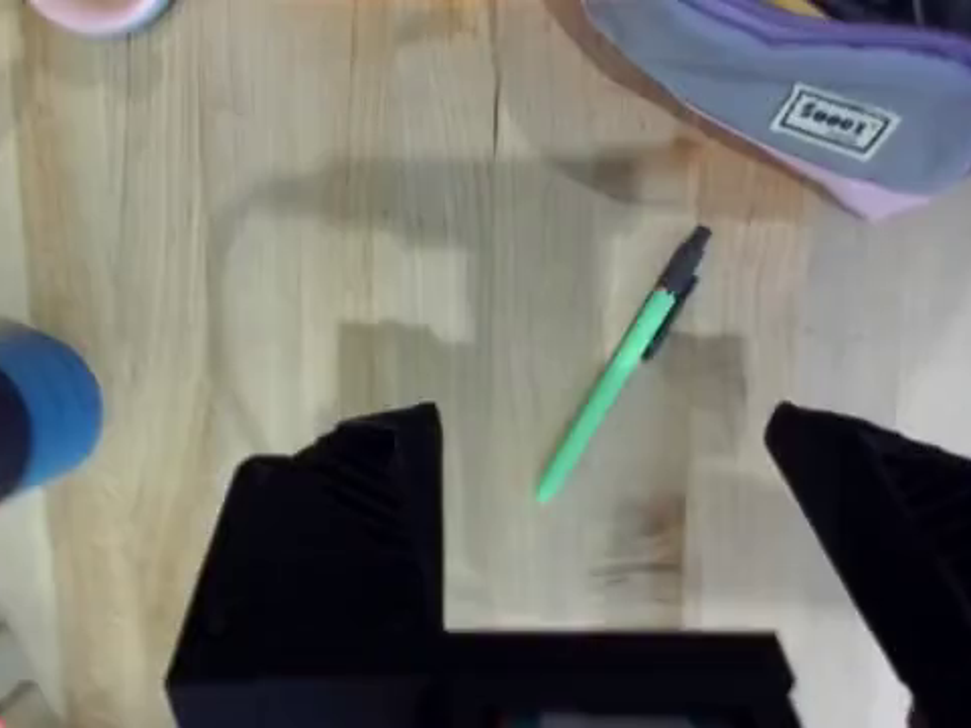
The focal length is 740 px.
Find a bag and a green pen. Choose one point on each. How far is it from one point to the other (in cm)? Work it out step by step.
Bag: pixel (810, 92), depth ≈ 26.5 cm
Green pen: pixel (613, 369), depth ≈ 33.7 cm
Difference in the image plane ≈ 11.3 cm
Depth difference = 33.7 - 26.5 = 7.2 cm
Straight-line distance = √(difference in the image plane² + depth difference²) = √(11.3² + 7.2²) = 13.4 cm
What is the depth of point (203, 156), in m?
0.347
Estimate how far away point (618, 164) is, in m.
0.332
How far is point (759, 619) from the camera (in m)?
0.355
